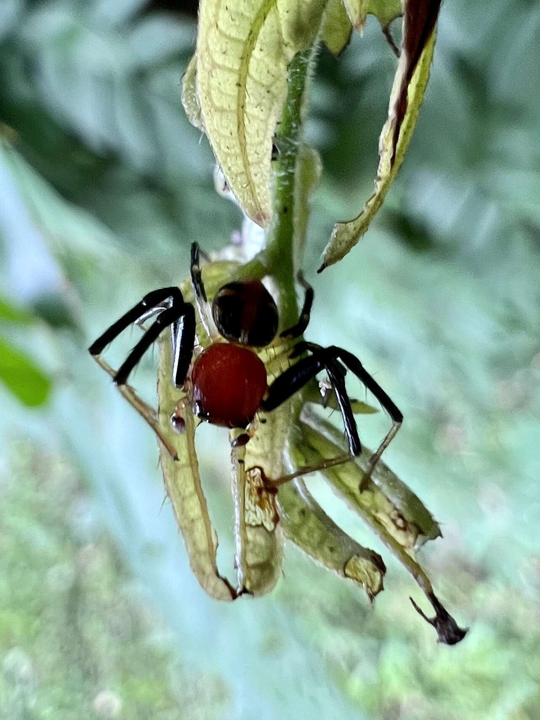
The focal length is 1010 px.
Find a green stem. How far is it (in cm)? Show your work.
Position in the image: (283, 194)
Endpoints: (281, 323), (299, 53)
Size in the image = sqrt((299 - 281)^2 + (323 - 53)^2) = 271 px
Physical size: about 1.2 cm
Depth = focal length * physical size / size in the image = 1010 * 1.2 / 271 = 4.5 cm
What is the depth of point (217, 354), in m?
0.049
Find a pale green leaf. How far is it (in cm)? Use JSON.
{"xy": [387, 156], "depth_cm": 3.7}
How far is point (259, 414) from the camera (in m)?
0.045
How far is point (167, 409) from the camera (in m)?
0.045
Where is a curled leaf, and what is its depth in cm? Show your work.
Position in the image: (378, 524)
Endpoints: (307, 418), (462, 638)
Size in the image = sqrt((462 - 307)^2 + (638 - 418)^2) = 269 px
Physical size: about 1.2 cm
Depth = focal length * physical size / size in the image = 1010 * 1.2 / 269 = 4.5 cm
